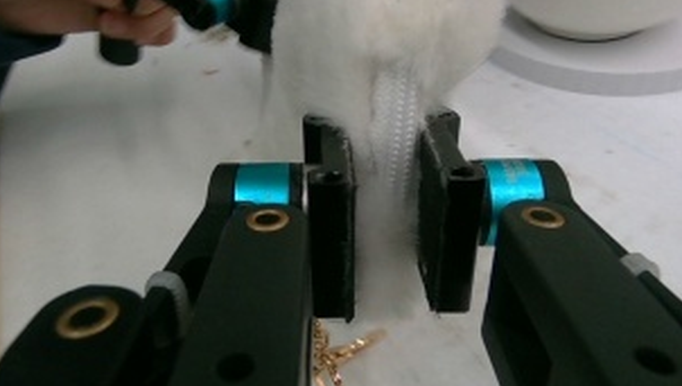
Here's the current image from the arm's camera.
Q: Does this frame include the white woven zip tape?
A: yep
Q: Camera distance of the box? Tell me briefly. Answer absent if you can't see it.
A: absent
